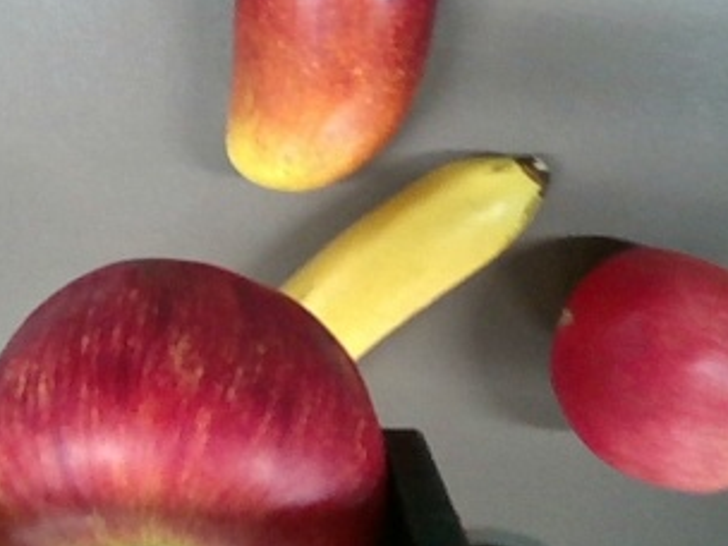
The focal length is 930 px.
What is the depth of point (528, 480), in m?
0.364
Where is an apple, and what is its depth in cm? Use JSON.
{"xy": [164, 480], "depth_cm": 12.1}
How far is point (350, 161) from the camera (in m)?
0.309
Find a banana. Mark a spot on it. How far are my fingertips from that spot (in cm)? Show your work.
Where the fingertips would meet: at (169, 495), depth: about 16.4 cm
Banana: at (441, 228), depth: about 31.4 cm
Forward = object depth - fingertip depth = 31.4 - 16.4 = 15.0 cm
Right of the fingertips: about 8.3 cm
Down from the fingertips: about -3.4 cm
Total distance = sqrt(forward^2 + right^2 + down^2) = sqrt(15.0^2 + 8.3^2 + (-3.4)^2) = 17.5 cm
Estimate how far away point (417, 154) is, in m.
0.347
